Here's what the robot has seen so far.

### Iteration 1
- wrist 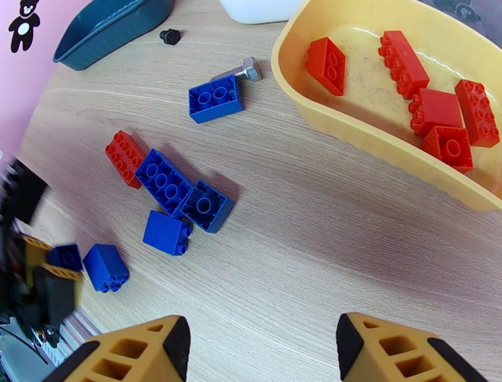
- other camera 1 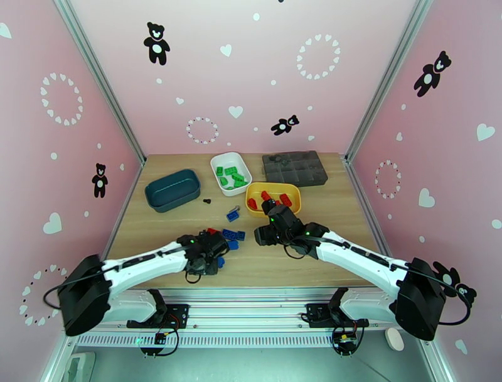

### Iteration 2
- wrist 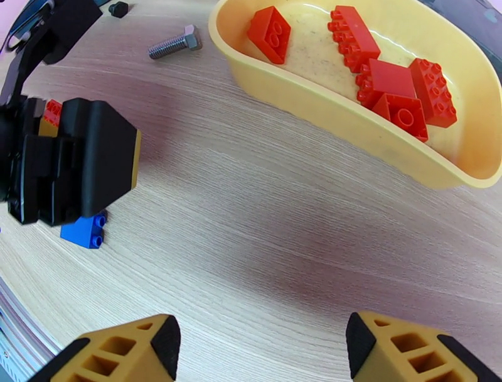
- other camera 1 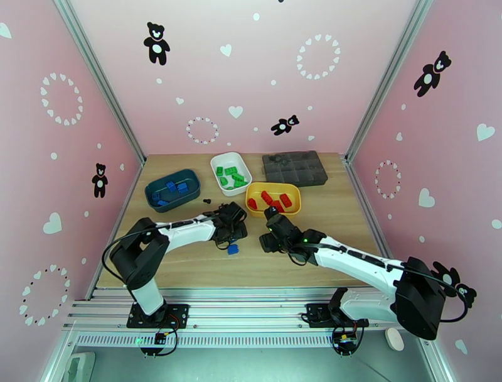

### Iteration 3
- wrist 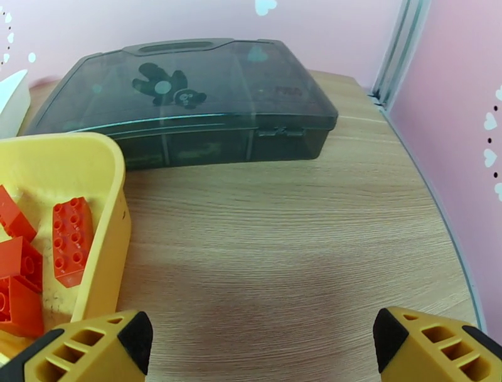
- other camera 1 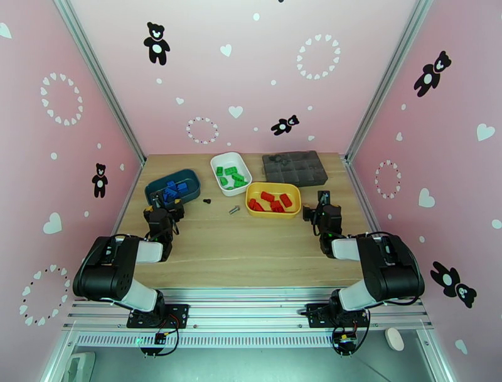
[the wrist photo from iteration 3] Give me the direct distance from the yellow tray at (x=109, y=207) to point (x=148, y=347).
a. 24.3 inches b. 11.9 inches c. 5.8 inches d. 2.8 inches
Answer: d
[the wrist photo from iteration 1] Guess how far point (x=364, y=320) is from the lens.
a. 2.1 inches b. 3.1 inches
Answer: b
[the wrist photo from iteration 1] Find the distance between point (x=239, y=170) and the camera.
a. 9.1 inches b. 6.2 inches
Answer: a
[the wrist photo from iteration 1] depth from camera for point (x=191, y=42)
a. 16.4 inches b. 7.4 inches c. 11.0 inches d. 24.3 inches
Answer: c
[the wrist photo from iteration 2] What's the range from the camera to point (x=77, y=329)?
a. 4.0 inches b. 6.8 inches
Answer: b
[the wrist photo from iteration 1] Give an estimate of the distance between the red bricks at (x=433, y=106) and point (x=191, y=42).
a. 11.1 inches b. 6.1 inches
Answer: a
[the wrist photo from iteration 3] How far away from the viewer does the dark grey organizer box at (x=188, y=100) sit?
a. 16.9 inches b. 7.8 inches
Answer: b
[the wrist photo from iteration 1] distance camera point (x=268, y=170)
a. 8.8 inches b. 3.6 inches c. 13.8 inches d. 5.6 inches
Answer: a
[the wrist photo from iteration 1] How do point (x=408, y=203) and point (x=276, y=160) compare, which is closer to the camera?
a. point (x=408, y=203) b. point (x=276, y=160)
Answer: a
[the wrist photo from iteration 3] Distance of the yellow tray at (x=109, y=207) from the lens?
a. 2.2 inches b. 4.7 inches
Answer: b
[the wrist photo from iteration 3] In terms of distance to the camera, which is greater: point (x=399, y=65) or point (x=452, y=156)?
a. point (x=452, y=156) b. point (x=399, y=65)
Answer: b
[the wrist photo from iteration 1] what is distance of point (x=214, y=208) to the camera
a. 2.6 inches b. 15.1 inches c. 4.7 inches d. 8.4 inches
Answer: d
